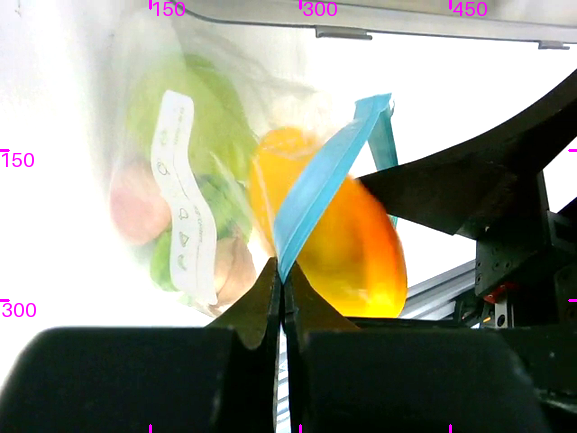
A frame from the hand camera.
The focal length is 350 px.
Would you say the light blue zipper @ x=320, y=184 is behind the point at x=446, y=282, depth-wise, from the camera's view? No
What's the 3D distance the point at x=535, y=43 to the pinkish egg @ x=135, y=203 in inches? 19.0 inches
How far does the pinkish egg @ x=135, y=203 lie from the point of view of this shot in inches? 10.1 inches
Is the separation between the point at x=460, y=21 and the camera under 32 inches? Yes
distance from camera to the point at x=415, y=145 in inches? 15.0 inches
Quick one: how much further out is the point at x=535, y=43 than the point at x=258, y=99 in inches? 5.5 inches
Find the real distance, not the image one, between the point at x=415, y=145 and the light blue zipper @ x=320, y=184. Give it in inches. 11.5 inches
